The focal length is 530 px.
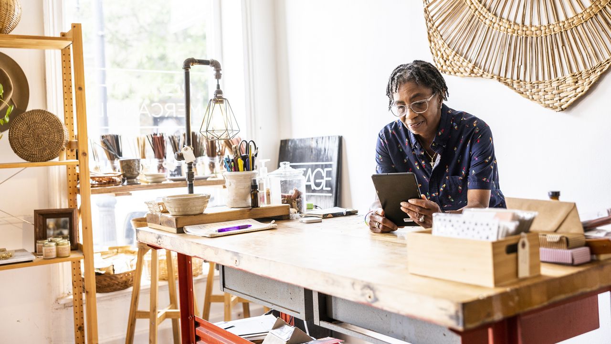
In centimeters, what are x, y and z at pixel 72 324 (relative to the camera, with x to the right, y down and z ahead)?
(-142, 93, 321)

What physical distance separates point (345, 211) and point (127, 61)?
2173mm

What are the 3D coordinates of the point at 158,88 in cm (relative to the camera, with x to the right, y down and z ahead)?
(-108, -62, 389)

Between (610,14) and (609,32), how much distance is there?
2.9 inches

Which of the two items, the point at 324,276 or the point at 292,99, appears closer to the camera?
the point at 324,276

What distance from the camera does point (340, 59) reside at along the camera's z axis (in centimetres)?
350

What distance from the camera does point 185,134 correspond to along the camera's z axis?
7.99ft

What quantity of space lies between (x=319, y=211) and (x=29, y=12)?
214cm

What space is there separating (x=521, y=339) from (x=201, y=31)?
11.7 feet

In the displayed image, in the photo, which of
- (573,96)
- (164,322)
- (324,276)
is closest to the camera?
(324,276)

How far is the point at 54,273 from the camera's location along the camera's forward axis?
3.16 meters

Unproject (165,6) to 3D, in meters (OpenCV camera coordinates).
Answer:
(-1.05, -1.24, 3.97)

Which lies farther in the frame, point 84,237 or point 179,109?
point 179,109

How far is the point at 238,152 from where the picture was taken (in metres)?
2.38

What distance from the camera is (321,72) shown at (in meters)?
3.67

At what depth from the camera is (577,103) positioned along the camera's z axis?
2223mm

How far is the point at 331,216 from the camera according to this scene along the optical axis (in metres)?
2.44

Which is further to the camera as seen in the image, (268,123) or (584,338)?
(268,123)

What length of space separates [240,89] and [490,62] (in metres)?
2.01

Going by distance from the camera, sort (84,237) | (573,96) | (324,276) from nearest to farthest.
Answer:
(324,276) < (573,96) < (84,237)

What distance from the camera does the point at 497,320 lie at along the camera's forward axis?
104cm

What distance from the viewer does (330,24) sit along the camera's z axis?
3.57 metres

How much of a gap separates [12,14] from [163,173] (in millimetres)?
1305
